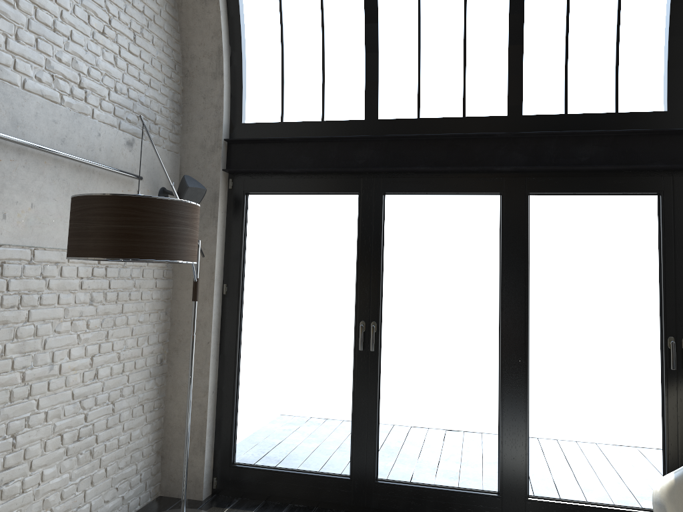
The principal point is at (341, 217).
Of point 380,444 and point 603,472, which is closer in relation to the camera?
point 603,472

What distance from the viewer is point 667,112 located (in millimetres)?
3889

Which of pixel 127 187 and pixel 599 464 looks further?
pixel 599 464

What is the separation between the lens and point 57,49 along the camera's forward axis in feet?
10.5

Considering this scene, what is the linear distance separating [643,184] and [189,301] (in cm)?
327

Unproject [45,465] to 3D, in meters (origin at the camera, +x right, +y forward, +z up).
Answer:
(-1.58, 3.15, -1.32)

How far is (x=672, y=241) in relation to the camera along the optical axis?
12.5ft

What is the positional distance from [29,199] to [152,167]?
1.19 m

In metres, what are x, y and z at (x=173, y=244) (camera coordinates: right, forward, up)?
(-0.71, 2.51, -0.11)

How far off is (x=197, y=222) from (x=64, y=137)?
3.77 ft

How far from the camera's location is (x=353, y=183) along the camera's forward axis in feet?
14.2

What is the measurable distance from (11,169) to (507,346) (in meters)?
3.15

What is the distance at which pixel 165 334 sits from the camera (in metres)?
4.33

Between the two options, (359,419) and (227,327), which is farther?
(227,327)

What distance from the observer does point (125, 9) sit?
3.81 m

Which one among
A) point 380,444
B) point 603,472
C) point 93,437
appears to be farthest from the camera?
point 380,444

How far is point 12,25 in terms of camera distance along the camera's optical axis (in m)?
2.89

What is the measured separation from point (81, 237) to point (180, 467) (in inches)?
99.1

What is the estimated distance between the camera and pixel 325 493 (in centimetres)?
415

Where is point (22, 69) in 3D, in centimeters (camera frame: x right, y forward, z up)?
(-160, 296, 74)

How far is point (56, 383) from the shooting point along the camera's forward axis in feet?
10.6

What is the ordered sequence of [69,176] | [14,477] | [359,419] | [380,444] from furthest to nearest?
[380,444] > [359,419] > [69,176] > [14,477]

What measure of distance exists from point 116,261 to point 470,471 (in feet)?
12.1
